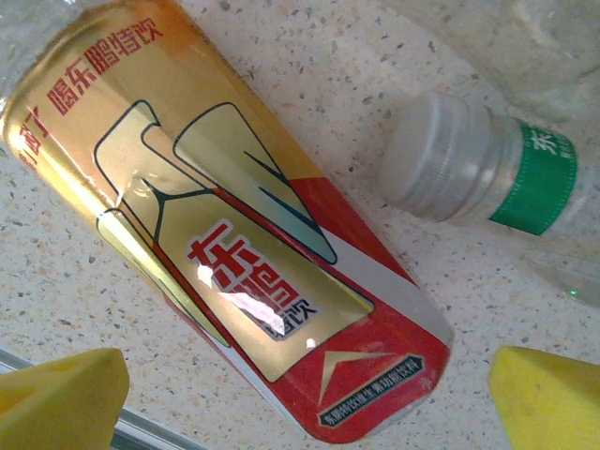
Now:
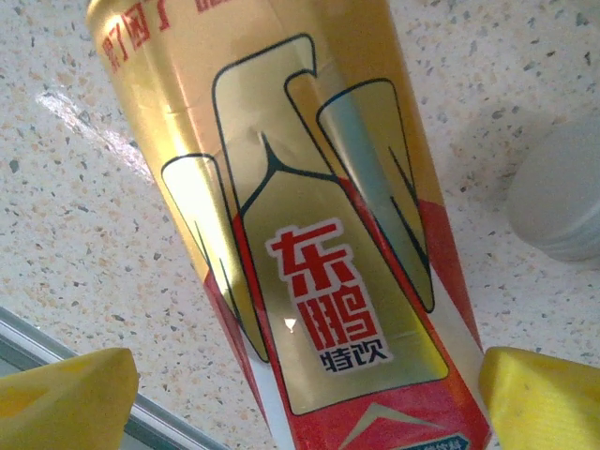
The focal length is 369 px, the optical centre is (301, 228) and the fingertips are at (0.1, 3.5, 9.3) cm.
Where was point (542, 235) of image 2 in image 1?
[394, 196]
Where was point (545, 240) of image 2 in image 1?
[396, 200]
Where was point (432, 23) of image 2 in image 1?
[296, 30]
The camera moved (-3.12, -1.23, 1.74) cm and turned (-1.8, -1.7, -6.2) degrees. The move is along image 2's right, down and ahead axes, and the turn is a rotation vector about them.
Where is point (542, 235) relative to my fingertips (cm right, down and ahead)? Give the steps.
Same point in image 1: (394, 196)
Lens distortion: small
With the camera's turn undone = (394, 196) rotated by (1.8, 1.7, 6.2) degrees = (410, 195)
Disparity in x = 410 − 542 = -132 px
Pixels from centre = 410 − 301 = 109 px
Depth = (focal length × move right − pixels from centre × move ahead) / disparity = (369 × (-3.12) − 109 × 1.74) / (-132) = (-1151.28 − 189.66) / (-132) = -1340.94 / (-132) = 10.2 cm
Right of the camera = (x − centre x) × depth / focal length = (542 − 301) × 10.2 / 369 = 6.7 cm
Down from the camera = (y − centre y) × depth / focal length = (235 − 228) × 10.2 / 369 = 0.2 cm
Offset = (right, down, depth) − fingertips = (6.7, 0.2, 10.2) − (0.1, 3.5, 9.3) = (6.6, -3.3, 0.9) cm
Between the fingers? no
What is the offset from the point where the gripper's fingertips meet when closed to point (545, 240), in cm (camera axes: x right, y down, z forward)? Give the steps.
Same point in image 1: (396, 200)
Lens distortion: small
With the camera's turn undone = (396, 200) rotated by (1.8, 1.7, 6.2) degrees = (411, 199)
Disparity in x = 411 − 545 = -134 px
Pixels from centre = 411 − 301 = 110 px
Depth = (focal length × move right − pixels from centre × move ahead) / disparity = (369 × (-3.12) − 110 × 1.74) / (-134) = (-1151.28 − 191.4) / (-134) = -1342.68 / (-134) = 10.0 cm
Right of the camera = (x − centre x) × depth / focal length = (545 − 301) × 10.0 / 369 = 6.6 cm
Down from the camera = (y − centre y) × depth / focal length = (240 − 228) × 10.0 / 369 = 0.3 cm
Offset = (right, down, depth) − fingertips = (6.6, 0.3, 10.0) − (0.1, 3.5, 9.3) = (6.5, -3.2, 0.7) cm
Between the fingers? no
